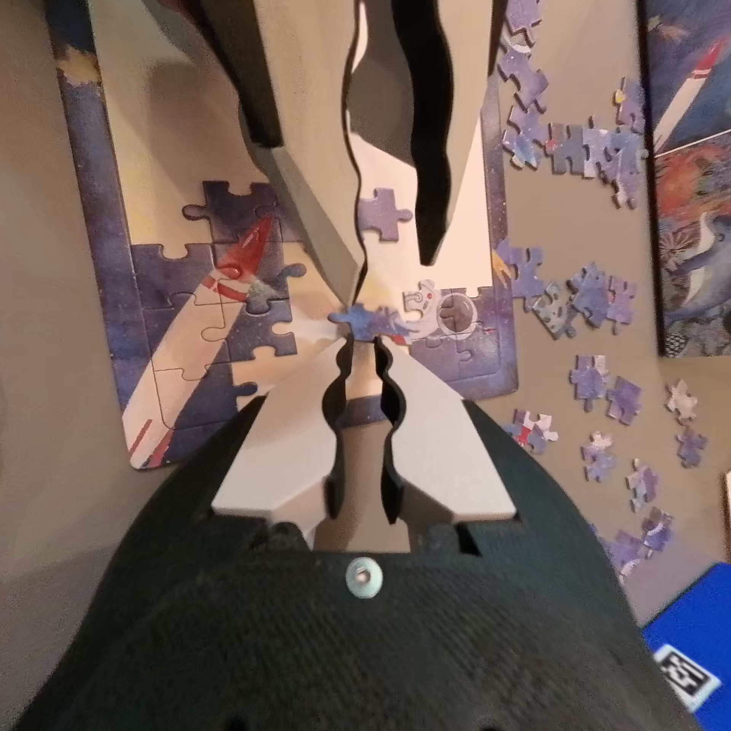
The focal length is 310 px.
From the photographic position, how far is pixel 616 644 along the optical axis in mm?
46

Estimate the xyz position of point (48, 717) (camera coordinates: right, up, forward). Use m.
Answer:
(-0.041, -0.046, 0.040)

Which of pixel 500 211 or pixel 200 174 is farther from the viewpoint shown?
pixel 500 211

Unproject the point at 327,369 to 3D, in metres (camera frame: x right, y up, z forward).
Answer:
(-0.013, -0.001, 0.107)

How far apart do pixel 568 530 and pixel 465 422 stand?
0.03 metres

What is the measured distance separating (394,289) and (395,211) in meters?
0.04

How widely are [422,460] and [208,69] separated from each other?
188mm

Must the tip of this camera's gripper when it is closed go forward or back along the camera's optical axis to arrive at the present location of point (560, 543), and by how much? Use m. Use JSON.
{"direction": "back", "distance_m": 0.094}

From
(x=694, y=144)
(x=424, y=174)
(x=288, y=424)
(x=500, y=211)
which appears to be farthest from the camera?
(x=694, y=144)

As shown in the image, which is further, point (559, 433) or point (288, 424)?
point (559, 433)

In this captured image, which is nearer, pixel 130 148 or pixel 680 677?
pixel 130 148

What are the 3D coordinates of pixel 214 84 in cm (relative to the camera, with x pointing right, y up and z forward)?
(-6.8, 12.7, 13.8)

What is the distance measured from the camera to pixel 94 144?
0.412ft

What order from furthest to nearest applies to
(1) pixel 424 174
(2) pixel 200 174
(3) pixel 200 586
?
(2) pixel 200 174
(1) pixel 424 174
(3) pixel 200 586

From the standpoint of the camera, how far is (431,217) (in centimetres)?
12.6

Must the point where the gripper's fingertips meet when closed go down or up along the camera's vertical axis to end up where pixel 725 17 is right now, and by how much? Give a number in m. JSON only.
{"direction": "up", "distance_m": 0.208}

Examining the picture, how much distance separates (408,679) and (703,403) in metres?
0.37

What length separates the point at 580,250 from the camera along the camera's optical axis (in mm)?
216

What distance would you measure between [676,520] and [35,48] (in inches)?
19.50

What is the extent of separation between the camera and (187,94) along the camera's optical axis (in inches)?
5.32

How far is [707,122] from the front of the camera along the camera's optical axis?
0.21m

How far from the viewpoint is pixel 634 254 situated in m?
0.23

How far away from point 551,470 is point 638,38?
0.32 metres

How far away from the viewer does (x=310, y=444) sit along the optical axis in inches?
3.09

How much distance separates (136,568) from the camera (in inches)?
2.14

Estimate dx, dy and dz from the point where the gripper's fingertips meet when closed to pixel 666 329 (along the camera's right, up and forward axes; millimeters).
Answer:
(236, 14, 88)

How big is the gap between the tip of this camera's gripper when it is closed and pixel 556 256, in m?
0.15
